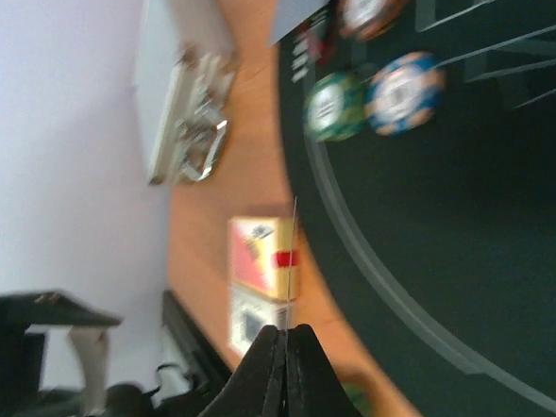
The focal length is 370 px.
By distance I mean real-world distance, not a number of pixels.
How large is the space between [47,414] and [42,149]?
43.9 cm

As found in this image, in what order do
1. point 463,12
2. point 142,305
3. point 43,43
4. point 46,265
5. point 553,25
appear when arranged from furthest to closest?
point 142,305 → point 46,265 → point 43,43 → point 463,12 → point 553,25

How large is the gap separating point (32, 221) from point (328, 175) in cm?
54.2

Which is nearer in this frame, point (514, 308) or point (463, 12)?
point (514, 308)

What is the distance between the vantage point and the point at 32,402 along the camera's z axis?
295 mm

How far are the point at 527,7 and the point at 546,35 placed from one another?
0.63 inches

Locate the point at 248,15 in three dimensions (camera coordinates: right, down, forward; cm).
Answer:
(-3.0, -19.6, 37.7)

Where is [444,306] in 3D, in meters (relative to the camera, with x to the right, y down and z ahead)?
(0.084, 0.049, 0.183)

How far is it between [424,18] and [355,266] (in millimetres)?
148

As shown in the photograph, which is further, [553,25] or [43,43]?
[43,43]

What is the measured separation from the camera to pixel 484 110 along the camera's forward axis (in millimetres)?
165

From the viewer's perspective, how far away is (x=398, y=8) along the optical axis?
7.93 inches

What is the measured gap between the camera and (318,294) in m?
0.277

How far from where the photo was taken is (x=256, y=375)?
0.068 meters

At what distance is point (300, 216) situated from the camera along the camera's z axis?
29.5cm

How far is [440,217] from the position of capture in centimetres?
18.5

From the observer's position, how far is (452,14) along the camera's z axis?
7.02 inches

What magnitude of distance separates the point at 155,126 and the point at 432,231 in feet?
1.243

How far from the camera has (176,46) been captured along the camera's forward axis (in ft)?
1.240

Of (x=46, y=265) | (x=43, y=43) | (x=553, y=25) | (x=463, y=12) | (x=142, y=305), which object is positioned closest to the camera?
(x=553, y=25)

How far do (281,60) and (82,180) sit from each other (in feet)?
1.476

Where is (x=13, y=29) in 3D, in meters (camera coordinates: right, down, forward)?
(-0.383, -0.259, 0.544)

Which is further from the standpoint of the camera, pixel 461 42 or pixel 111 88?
pixel 111 88
